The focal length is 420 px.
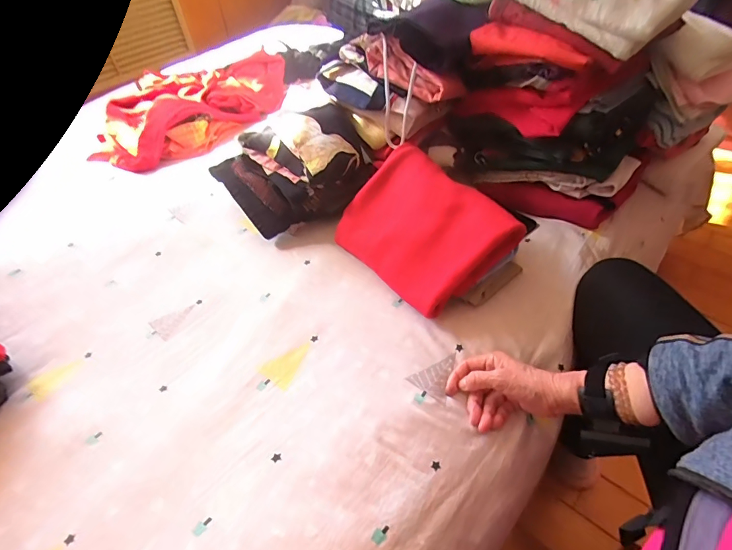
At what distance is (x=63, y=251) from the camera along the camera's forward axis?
2.559ft

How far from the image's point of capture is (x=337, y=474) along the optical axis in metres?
0.470

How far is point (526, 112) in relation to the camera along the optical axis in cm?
67.0

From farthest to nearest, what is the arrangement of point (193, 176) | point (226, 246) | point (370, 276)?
point (193, 176), point (226, 246), point (370, 276)

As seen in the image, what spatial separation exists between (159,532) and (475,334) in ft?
1.448

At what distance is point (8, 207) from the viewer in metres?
0.931

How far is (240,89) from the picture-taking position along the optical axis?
120.9cm

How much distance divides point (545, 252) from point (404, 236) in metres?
0.236

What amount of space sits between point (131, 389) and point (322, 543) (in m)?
0.338

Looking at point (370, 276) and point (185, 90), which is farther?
point (185, 90)

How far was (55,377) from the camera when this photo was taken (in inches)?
23.66

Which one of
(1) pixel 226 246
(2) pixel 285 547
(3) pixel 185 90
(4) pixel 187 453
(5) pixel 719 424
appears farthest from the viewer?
(3) pixel 185 90

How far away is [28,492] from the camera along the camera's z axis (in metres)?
0.493

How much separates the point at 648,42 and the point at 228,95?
97.6cm

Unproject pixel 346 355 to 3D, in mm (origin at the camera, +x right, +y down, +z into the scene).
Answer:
(-27, 112, 589)

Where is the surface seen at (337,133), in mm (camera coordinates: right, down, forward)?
(-50, -253, 755)

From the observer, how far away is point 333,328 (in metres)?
0.625

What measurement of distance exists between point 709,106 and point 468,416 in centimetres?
60.1

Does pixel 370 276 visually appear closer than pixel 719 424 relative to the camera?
No

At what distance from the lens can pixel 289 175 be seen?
0.738 meters

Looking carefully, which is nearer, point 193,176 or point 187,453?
point 187,453

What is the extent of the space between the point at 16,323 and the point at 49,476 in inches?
11.52

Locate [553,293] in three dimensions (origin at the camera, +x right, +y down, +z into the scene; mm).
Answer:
(278, 27, 626)
